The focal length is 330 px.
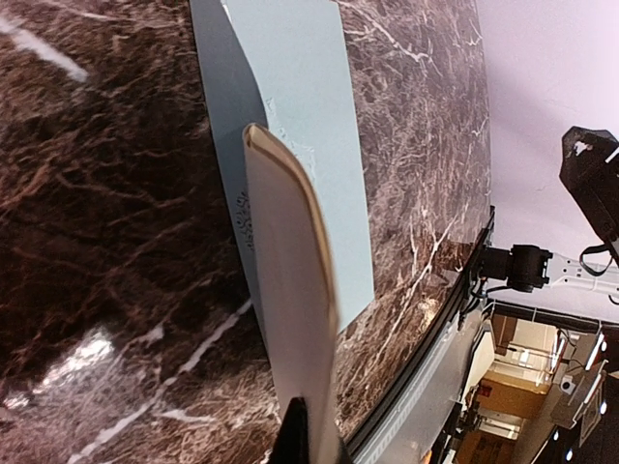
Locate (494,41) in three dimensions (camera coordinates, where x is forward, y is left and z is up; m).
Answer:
(0.566, -0.430, 0.428)

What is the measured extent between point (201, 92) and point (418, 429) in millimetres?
601

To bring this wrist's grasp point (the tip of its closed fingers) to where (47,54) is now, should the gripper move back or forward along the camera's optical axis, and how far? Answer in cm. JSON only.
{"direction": "back", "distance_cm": 1.7}

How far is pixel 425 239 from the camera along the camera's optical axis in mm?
342

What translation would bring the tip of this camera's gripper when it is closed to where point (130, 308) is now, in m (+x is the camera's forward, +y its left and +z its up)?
(0.021, 0.068, 0.025)

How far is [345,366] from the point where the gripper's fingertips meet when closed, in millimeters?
167

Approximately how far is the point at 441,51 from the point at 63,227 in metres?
0.41

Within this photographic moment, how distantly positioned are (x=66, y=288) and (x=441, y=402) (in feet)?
2.37

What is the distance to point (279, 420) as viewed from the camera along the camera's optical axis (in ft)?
0.63

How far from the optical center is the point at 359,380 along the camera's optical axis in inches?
10.70

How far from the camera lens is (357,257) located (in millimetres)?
232

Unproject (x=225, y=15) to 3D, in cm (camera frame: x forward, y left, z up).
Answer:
(12.3, 3.4, 9.7)

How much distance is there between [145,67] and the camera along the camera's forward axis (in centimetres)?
10.3

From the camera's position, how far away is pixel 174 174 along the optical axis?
12.1cm

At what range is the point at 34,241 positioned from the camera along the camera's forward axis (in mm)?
83

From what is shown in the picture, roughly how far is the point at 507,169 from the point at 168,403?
0.81m

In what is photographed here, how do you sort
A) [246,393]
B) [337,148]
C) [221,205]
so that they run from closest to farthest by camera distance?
[221,205]
[246,393]
[337,148]

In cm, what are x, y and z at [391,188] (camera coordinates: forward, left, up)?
(26.2, -7.3, 3.7)

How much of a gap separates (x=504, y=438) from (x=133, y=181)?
18.706 ft

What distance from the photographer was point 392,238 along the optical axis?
0.28 m

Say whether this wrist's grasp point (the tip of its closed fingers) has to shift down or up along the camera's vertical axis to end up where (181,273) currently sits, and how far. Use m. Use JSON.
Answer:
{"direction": "up", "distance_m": 0.038}

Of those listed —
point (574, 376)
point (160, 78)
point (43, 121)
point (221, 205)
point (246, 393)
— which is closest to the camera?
point (43, 121)

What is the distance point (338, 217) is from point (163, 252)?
0.382 feet

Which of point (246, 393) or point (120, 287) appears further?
point (246, 393)

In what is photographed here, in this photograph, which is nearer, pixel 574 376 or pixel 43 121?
pixel 43 121

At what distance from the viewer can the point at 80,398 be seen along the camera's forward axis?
0.10 metres

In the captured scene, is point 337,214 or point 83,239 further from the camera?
point 337,214
